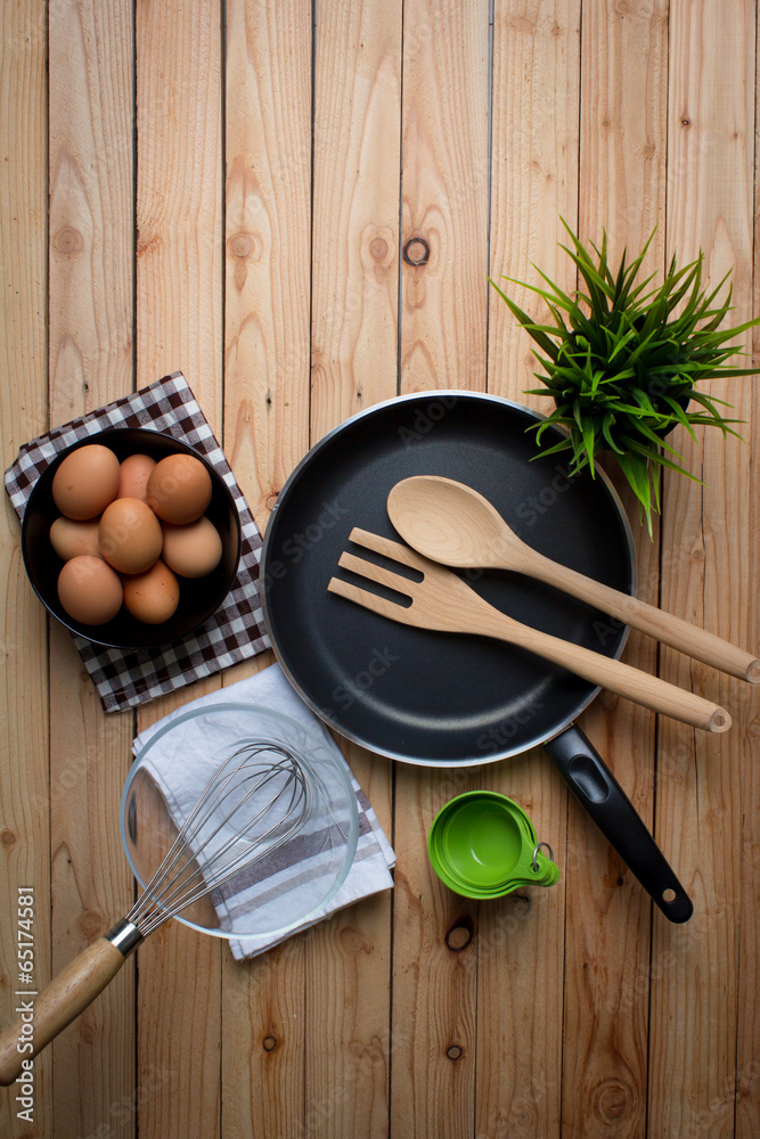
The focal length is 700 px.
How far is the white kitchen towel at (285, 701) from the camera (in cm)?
64.3
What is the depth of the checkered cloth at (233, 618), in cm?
65.0
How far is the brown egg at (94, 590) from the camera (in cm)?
57.7
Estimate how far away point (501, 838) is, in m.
0.646
